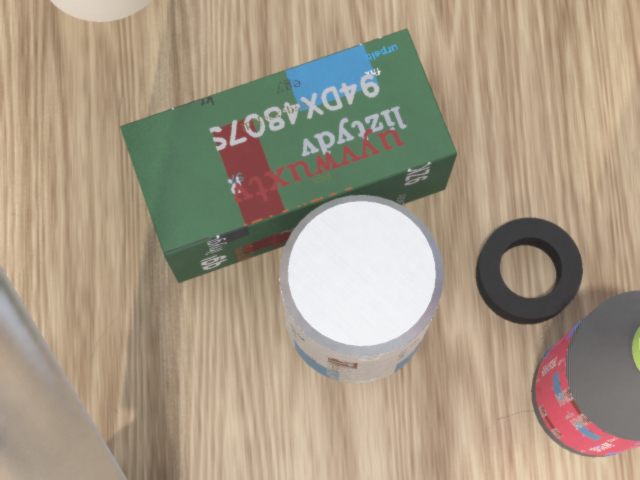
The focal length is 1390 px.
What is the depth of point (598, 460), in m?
0.71
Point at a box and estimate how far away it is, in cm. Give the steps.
Position in the image: (288, 152)
Endpoints: (147, 205), (437, 104)
Size in the image = √((437 − 147)² + (205 − 104)²) = 307 px
Real size ≈ 15.0 cm
Distance from the camera = focal length × real size ÷ size in the image = 1390 × 15.0 ÷ 307 = 67.9 cm
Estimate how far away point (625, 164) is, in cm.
74.5
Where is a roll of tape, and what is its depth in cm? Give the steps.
Position in the image: (545, 242)
Endpoints: (490, 308), (566, 232)
Size in the image = √((566 − 490)² + (308 − 232)²) = 107 px
Real size ≈ 5.6 cm
Distance from the camera = focal length × real size ÷ size in the image = 1390 × 5.6 ÷ 107 = 72.7 cm
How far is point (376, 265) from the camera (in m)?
0.62
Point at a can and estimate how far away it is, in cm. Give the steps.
Position in the image: (359, 287)
Endpoints: (283, 251), (428, 323)
Size in the image = √((428 − 283)² + (323 − 251)²) = 162 px
Real size ≈ 7.3 cm
Distance from the camera = focal length × real size ÷ size in the image = 1390 × 7.3 ÷ 162 = 62.6 cm
